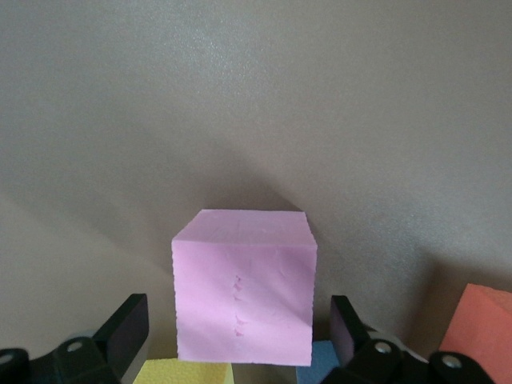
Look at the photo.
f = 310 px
In the gripper's camera frame, the direction toward the pink block at <244, 288> is up.
